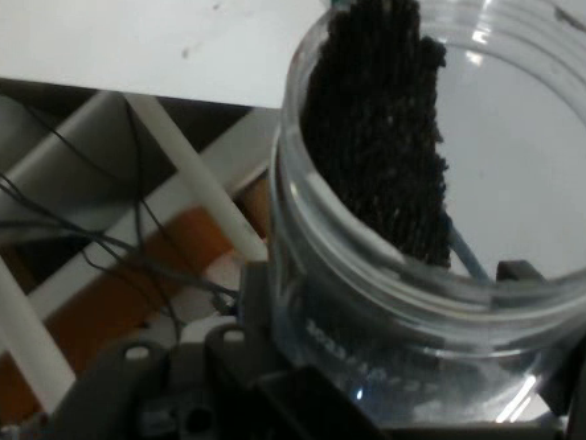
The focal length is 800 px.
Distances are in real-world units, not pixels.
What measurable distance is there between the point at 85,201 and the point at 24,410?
0.391 m

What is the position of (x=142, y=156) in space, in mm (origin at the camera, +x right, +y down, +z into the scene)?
(-264, -111, 1388)

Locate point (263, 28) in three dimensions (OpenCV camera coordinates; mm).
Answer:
(-22, -145, 599)

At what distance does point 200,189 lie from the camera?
1.190 metres

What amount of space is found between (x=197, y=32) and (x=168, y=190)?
2.542ft

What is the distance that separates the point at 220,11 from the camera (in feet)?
1.723

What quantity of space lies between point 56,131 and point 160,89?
2.651 feet

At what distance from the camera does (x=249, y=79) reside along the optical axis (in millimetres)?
676

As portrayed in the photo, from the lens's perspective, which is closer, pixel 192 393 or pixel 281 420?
pixel 281 420

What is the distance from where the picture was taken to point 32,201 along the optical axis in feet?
4.647

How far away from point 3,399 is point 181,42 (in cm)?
112.0

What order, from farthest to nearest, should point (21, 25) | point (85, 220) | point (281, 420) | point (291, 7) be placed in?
1. point (85, 220)
2. point (291, 7)
3. point (21, 25)
4. point (281, 420)

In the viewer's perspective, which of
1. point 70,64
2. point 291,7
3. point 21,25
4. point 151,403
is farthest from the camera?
point 291,7

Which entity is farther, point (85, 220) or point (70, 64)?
point (85, 220)

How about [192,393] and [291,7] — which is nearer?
[192,393]

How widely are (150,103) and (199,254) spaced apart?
0.250 m

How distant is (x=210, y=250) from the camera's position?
1262 millimetres

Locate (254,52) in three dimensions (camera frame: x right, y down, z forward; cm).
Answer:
(-3.0, -13.3, 62.8)

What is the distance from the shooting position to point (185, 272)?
1.277 m

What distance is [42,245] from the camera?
1879 millimetres

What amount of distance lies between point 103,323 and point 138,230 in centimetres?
19.0

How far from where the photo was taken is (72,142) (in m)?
1.331

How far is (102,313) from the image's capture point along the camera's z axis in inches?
54.30
